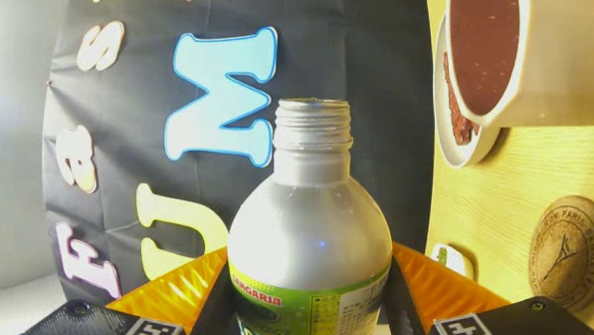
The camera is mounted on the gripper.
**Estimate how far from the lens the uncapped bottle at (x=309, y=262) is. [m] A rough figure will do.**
0.10 m

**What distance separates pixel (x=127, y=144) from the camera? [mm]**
772 mm

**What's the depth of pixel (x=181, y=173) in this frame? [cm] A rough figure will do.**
72 cm

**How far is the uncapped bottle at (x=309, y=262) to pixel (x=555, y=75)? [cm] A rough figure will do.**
9 cm

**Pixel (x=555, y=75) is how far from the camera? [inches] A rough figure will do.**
2 in

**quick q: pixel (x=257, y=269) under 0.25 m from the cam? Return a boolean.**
true

